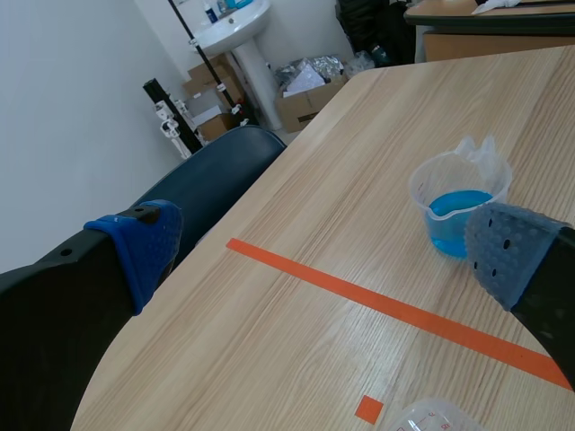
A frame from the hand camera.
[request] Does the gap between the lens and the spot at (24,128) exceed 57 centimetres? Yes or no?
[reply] Yes.
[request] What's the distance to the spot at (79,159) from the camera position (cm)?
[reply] Approx. 128.3 centimetres.
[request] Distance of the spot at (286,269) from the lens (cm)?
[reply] Approx. 47.8 centimetres.
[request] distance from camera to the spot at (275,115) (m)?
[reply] Approx. 2.379 metres.
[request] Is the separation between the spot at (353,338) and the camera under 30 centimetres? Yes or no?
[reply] No.
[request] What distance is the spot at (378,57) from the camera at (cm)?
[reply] Approx. 223.5 centimetres.
